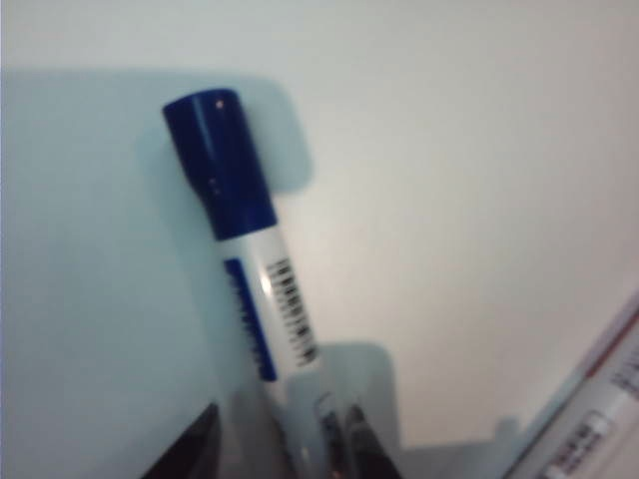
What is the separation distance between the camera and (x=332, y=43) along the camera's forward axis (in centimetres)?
11.1

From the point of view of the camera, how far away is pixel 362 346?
11.7cm

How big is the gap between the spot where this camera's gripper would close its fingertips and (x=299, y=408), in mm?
8

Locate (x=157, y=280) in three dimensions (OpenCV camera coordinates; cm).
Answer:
(-4.1, 1.0, 10.8)

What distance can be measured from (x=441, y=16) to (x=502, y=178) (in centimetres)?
4.4

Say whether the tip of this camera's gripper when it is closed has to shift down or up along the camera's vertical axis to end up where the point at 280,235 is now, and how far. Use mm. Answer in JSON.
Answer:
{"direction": "up", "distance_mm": 39}

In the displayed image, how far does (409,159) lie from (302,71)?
34 mm

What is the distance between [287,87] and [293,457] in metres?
0.09

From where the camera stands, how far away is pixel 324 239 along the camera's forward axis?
11.4 centimetres

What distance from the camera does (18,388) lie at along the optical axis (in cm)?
10.5

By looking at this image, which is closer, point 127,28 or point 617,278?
point 127,28

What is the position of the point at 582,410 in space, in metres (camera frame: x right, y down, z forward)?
(0.065, 0.043, 0.116)

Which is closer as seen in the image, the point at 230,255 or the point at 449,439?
the point at 230,255

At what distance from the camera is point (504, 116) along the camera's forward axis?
12.0 centimetres

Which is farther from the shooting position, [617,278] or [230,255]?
[617,278]

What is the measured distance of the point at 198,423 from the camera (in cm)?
8.7

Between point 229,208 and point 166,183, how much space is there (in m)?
0.02

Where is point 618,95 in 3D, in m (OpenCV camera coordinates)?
(0.080, -0.040, 0.125)

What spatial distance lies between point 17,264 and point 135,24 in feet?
0.20

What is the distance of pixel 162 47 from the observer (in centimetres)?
10.5

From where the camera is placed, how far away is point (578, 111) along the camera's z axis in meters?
0.12

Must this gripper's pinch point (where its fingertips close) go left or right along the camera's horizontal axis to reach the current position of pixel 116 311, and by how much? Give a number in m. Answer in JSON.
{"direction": "left", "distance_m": 0.040}

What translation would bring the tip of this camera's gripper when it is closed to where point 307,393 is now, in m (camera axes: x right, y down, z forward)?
(0.004, -0.003, 0.008)

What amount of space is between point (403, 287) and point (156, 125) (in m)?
0.07

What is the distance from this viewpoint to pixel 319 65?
111 millimetres
